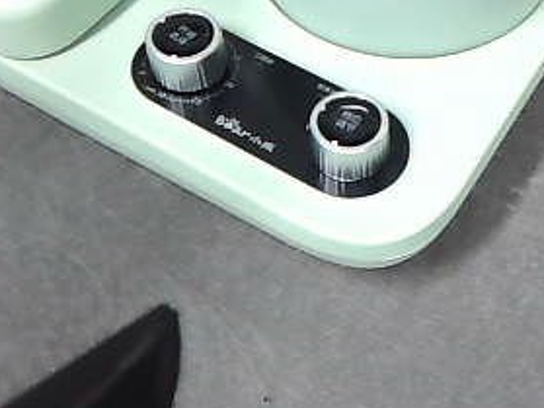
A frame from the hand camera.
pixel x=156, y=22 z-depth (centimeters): 38.6
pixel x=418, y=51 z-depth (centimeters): 39.1
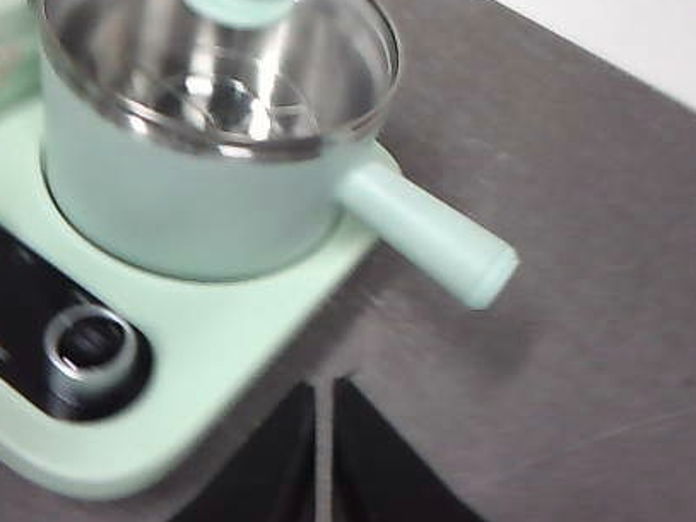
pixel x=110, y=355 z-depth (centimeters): 29.6
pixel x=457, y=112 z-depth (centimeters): 58.0
